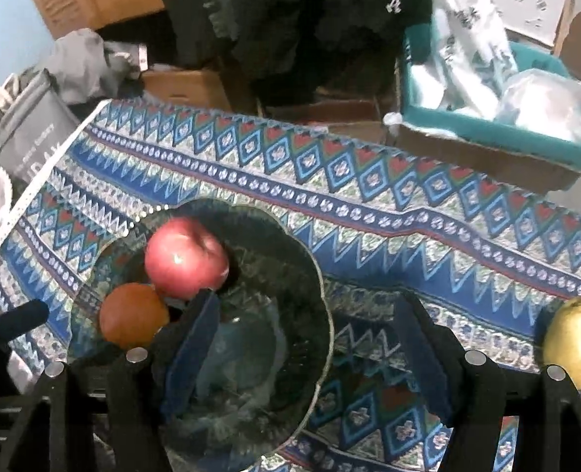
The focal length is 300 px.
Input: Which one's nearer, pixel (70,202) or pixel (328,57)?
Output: pixel (70,202)
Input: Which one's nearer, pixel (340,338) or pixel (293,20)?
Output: pixel (340,338)
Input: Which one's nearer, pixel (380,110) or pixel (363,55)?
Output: pixel (363,55)
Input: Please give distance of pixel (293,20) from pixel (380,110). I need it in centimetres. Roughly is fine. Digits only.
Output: 29
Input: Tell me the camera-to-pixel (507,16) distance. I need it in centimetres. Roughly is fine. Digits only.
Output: 37
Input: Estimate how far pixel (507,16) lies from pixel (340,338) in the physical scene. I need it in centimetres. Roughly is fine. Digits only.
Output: 67
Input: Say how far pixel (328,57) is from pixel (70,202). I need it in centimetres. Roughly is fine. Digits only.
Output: 55
